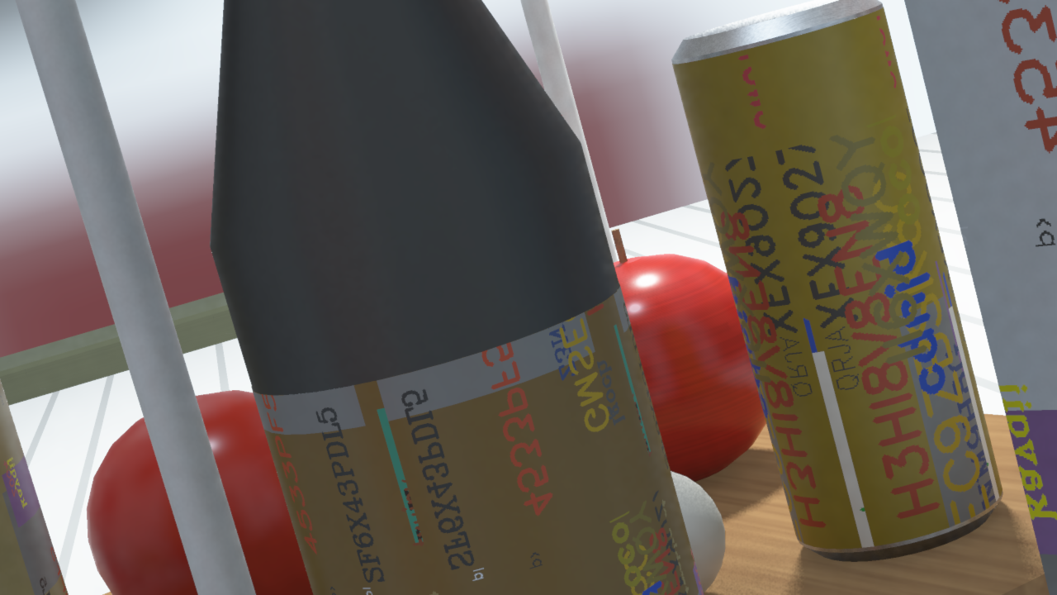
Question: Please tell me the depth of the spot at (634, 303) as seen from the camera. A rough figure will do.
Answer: 595 millimetres.

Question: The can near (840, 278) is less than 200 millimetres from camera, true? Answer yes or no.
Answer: No.

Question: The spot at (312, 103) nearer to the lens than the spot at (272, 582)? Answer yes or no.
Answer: Yes.

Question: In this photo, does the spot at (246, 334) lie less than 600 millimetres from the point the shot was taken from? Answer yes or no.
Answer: Yes.

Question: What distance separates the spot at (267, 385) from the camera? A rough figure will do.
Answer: 308 millimetres.

